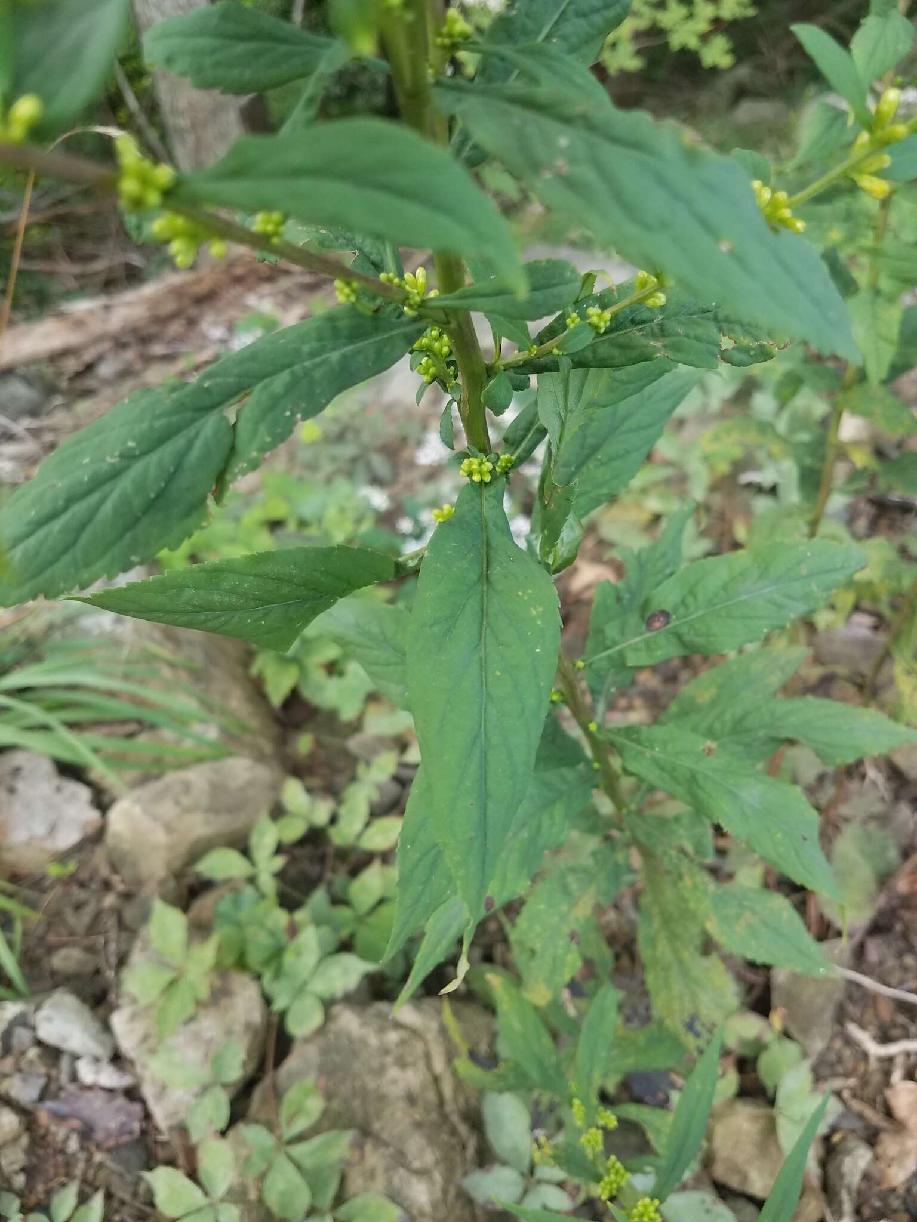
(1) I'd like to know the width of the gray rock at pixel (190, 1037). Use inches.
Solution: 4.0 in
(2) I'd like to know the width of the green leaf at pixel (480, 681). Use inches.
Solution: 1.7 in
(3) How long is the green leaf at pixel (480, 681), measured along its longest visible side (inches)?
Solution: 5.2 in
